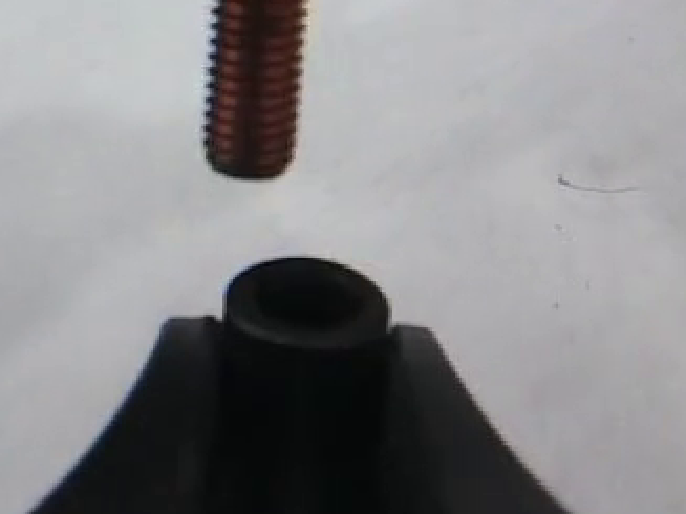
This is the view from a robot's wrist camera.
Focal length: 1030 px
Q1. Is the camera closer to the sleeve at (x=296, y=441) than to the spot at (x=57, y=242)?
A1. Yes.

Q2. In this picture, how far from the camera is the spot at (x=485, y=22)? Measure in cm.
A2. Approximately 32.2cm.

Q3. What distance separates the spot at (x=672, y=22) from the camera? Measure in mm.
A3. It's about 292mm away.

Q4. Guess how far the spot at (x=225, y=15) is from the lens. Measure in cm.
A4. It's 9.6cm away.

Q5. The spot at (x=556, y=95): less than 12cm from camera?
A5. No.

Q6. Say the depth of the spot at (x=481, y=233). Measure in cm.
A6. Roughly 28.0cm.

